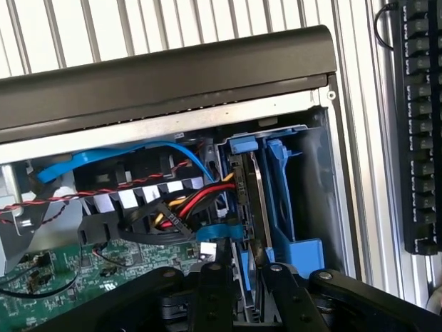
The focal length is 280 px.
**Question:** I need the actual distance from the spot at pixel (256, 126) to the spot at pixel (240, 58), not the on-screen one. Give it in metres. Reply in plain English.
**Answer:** As the crow flies, the spot at pixel (256, 126) to the spot at pixel (240, 58) is 0.043 m.

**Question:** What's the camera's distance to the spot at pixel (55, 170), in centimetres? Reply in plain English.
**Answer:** From the viewpoint of this photo, the spot at pixel (55, 170) is 17.4 cm away.

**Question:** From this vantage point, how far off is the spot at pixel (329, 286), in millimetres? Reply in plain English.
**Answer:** The depth of the spot at pixel (329, 286) is 97 mm.

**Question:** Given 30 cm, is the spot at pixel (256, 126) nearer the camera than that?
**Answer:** yep

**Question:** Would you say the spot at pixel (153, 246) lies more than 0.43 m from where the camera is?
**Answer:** nope

